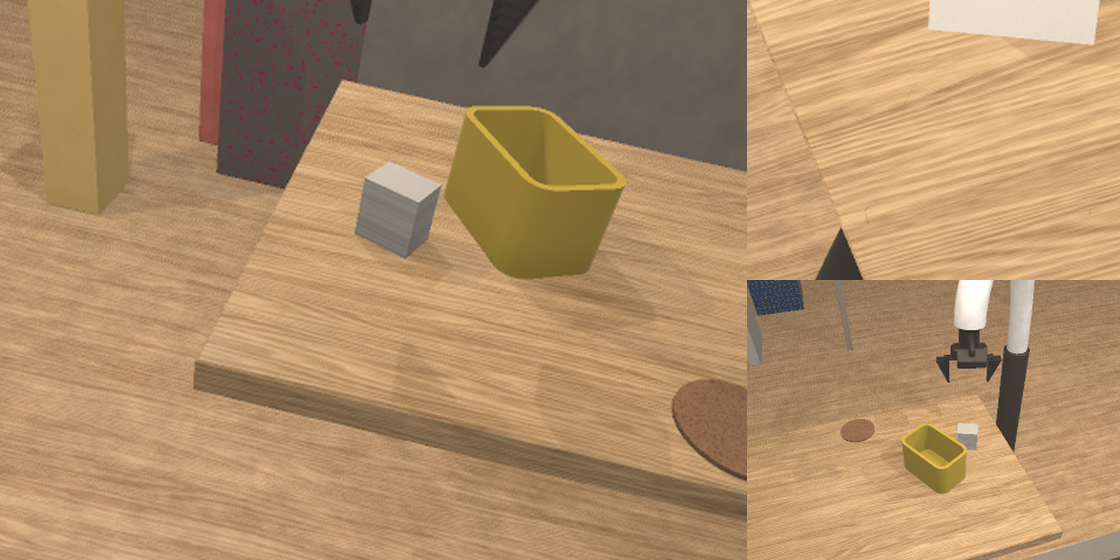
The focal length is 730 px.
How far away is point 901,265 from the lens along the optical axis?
0.32 metres

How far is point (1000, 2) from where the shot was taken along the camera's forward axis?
0.723 ft

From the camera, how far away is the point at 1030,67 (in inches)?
11.18

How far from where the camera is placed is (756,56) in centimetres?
108.8

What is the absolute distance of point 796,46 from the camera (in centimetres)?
29.2

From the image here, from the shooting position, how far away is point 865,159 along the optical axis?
1.004 ft

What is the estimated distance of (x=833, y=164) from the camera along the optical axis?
0.31 meters

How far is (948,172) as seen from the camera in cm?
30.4

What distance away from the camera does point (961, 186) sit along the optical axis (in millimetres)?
306
